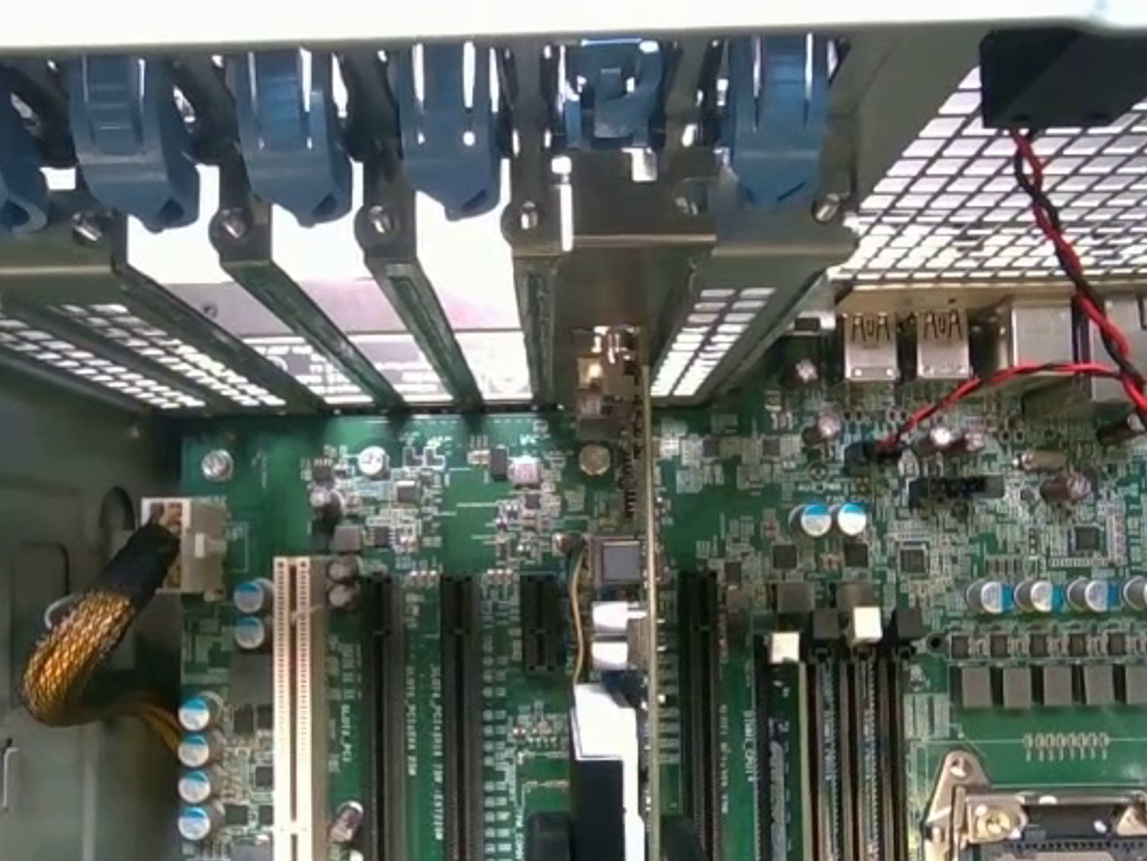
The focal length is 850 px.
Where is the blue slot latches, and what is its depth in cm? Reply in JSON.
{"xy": [291, 108], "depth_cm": 9.9}
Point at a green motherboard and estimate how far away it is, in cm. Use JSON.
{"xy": [417, 484], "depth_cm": 22.4}
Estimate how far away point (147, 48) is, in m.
0.076
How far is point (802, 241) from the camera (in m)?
0.115
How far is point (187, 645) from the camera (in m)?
0.221
